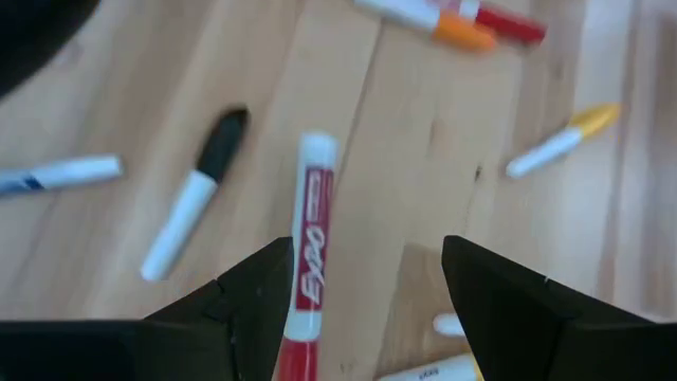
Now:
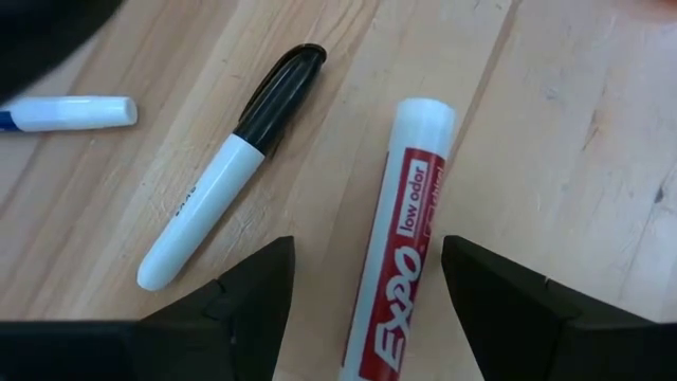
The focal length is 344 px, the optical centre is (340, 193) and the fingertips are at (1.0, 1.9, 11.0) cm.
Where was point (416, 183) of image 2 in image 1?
[314, 188]
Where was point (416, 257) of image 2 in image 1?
[320, 233]
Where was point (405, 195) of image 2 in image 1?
[309, 196]
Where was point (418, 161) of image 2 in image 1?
[314, 174]
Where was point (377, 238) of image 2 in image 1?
[296, 224]
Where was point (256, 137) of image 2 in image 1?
[211, 171]
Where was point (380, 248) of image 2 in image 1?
[298, 230]
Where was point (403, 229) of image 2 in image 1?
[310, 216]
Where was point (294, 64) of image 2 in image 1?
[229, 122]
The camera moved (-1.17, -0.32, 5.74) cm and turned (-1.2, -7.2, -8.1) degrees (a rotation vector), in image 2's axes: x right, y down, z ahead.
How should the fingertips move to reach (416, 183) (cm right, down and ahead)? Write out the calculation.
In image 1: (314, 188)
Lens distortion: small
Corrected for the turn = (314, 188) rotated by (1.2, 7.2, 8.1) degrees = (359, 180)
Shift in x = 359 - 416 = -57 px
Pixels from centre = 359 - 340 = 19 px
Depth = (focal length * move right - pixels from centre * move ahead) / shift = (344 * (-1.17) - 19 * 5.74) / (-57) = (-402.48 - 109.06) / (-57) = -511.54 / (-57) = 9.0 cm
Right of the camera = (x - centre x) * depth / focal length = (416 - 340) * 9.0 / 344 = 2.0 cm
Down from the camera = (y - centre y) * depth / focal length = (183 - 193) * 9.0 / 344 = -0.3 cm
Offset = (right, down, depth) - fingertips = (2.0, -0.3, 9.0) - (1.0, 1.9, 11.0) = (1.0, -2.2, -2.0) cm
Would closing now pinch that exact spot? no
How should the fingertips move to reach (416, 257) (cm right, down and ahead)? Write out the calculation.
In image 1: (320, 233)
Lens distortion: small
Corrected for the turn = (320, 233) rotated by (1.2, 7.2, 8.1) degrees = (358, 226)
Shift in x = 358 - 416 = -58 px
Pixels from centre = 358 - 340 = 18 px
Depth = (focal length * move right - pixels from centre * move ahead) / shift = (344 * (-1.17) - 18 * 5.74) / (-58) = (-402.48 - 103.32) / (-58) = -505.8 / (-58) = 8.7 cm
Right of the camera = (x - centre x) * depth / focal length = (416 - 340) * 8.7 / 344 = 1.9 cm
Down from the camera = (y - centre y) * depth / focal length = (257 - 193) * 8.7 / 344 = 1.6 cm
Offset = (right, down, depth) - fingertips = (1.9, 1.6, 8.7) - (1.0, 1.9, 11.0) = (0.9, -0.3, -2.3) cm
Would closing now pinch that exact spot? maybe
